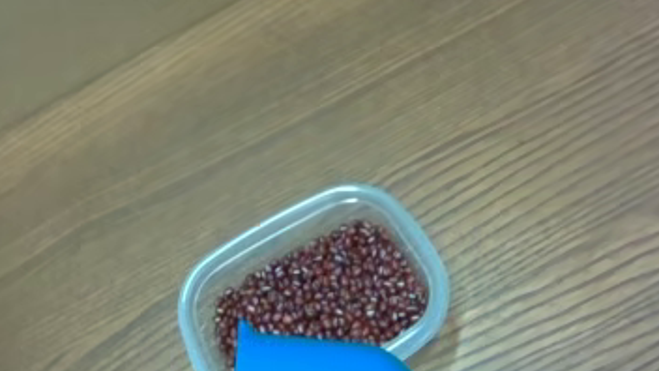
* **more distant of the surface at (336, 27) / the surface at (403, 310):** The surface at (336, 27)
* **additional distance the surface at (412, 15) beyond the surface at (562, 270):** 0.13 meters
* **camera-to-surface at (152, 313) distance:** 0.46 meters
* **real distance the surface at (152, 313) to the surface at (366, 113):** 0.24 meters
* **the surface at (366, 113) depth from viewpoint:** 0.52 meters
